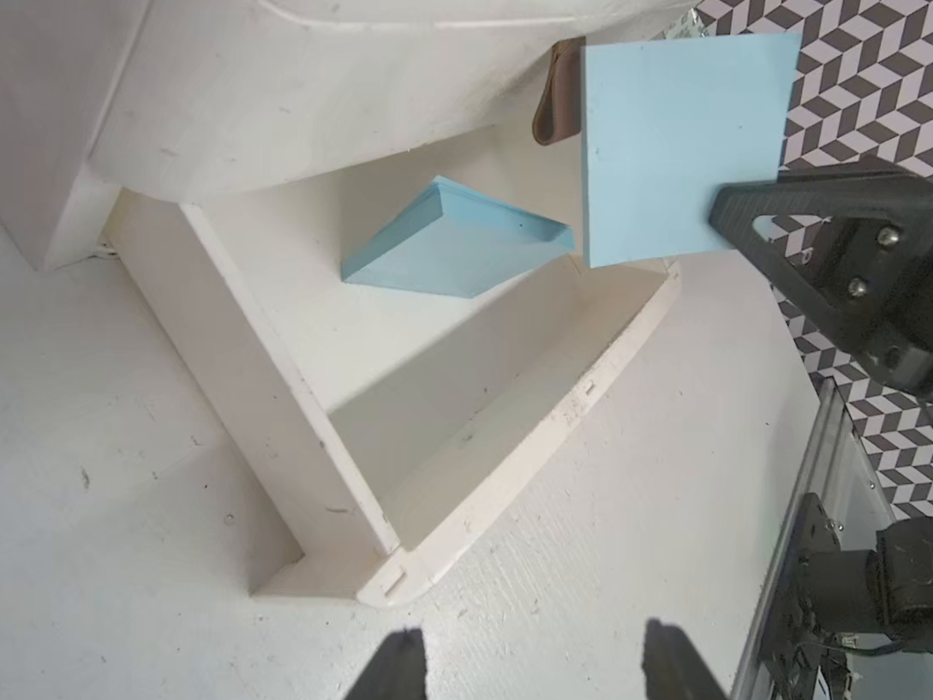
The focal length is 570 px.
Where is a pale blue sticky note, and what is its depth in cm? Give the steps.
Position in the image: (682, 100)
Endpoints: (584, 153), (781, 146)
Apparent size = sqrt((781 - 584)^2 + (153 - 146)^2) = 197 px
True size: about 7.8 cm
Depth = focal length * true size / apparent size = 570 * 7.8 / 197 = 22.6 cm
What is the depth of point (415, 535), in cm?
19.2
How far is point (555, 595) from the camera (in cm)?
31.9
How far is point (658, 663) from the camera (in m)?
0.082
